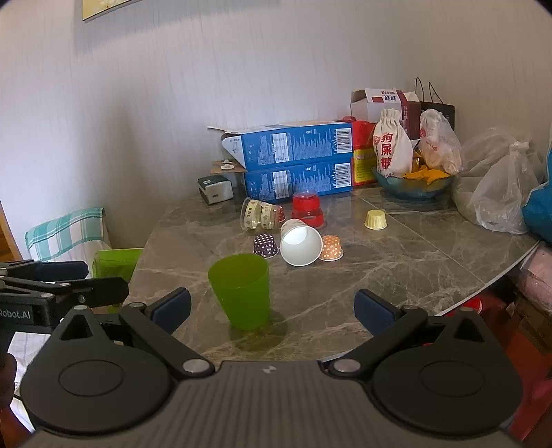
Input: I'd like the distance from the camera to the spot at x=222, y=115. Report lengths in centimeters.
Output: That's 82.4 cm.
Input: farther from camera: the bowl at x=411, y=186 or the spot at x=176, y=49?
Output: Probably the spot at x=176, y=49.
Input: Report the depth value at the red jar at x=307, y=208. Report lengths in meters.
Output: 0.535 m, roughly.
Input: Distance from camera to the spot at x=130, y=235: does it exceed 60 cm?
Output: yes
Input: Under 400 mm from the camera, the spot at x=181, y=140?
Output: no
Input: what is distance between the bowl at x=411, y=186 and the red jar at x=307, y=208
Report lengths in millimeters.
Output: The distance is about 276 mm.
